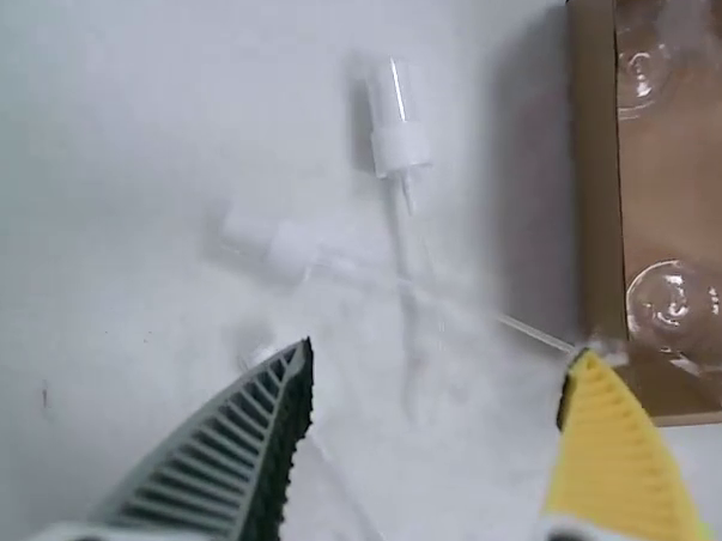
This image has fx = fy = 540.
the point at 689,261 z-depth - 8.8 in
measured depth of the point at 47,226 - 8.9 in
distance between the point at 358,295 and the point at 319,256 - 0.9 in
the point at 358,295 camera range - 8.8 in
